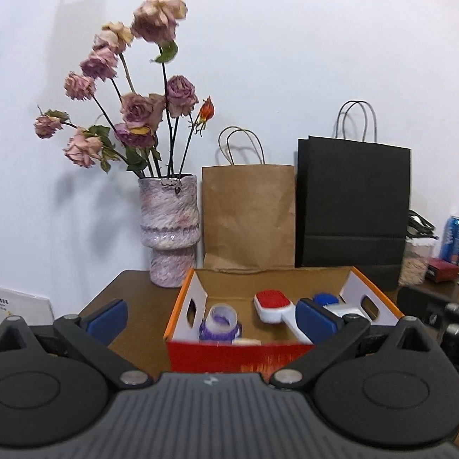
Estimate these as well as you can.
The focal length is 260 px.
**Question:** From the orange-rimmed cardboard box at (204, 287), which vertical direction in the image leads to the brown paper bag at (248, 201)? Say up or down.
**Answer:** up

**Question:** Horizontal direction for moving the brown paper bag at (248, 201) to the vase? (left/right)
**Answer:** left

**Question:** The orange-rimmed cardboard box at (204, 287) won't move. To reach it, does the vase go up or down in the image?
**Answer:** down

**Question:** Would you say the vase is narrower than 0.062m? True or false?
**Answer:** false

